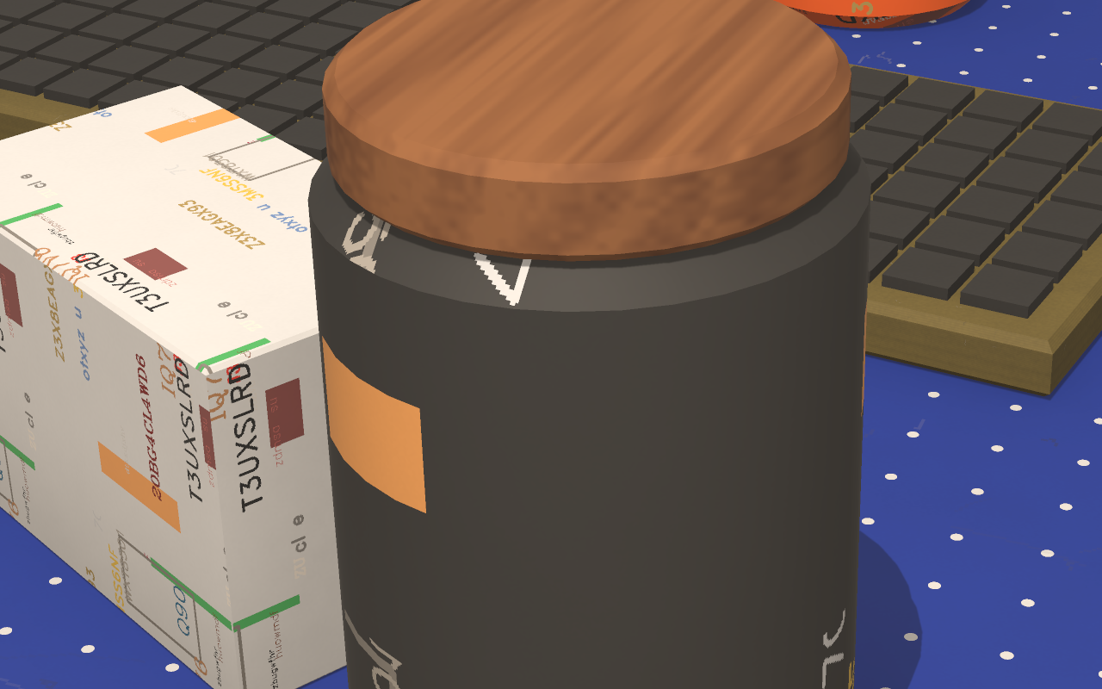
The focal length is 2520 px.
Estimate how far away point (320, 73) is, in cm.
68.9
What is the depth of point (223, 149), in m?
0.509
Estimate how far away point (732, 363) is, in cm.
35.9
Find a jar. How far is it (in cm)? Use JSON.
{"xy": [593, 345], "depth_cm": 35.3}
